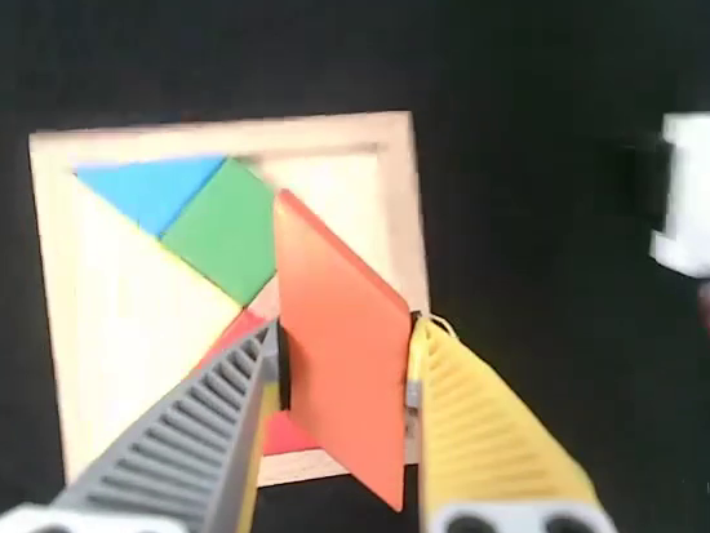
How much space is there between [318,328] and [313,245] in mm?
19

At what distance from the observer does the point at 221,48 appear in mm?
187

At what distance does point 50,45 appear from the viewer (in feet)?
0.586

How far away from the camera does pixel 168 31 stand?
184mm

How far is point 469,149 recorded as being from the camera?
20.3 centimetres

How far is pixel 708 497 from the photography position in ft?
0.756

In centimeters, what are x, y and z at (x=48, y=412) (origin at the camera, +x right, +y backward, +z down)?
(-9.7, -18.4, 4.6)

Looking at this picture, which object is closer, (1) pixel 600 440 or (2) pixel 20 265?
(2) pixel 20 265

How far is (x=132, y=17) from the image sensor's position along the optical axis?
0.598ft

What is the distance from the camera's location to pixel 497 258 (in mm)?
207

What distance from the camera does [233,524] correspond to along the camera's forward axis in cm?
8.8

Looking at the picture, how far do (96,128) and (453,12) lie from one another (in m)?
0.125

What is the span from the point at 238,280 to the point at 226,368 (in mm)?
76

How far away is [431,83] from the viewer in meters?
0.200

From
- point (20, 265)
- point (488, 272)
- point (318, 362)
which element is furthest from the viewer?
point (488, 272)

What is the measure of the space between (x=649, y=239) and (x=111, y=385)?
0.192 metres

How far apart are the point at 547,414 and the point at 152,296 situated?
0.143 metres

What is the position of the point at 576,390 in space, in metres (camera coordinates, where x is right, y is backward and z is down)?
(0.079, -0.217, 0.044)

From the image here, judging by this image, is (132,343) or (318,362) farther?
(132,343)

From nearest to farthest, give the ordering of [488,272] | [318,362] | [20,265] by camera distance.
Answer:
[318,362], [20,265], [488,272]

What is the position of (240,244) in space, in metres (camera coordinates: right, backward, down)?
(-0.036, -0.184, -0.007)

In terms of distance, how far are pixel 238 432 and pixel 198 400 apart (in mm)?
13

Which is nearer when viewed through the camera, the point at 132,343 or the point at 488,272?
the point at 132,343
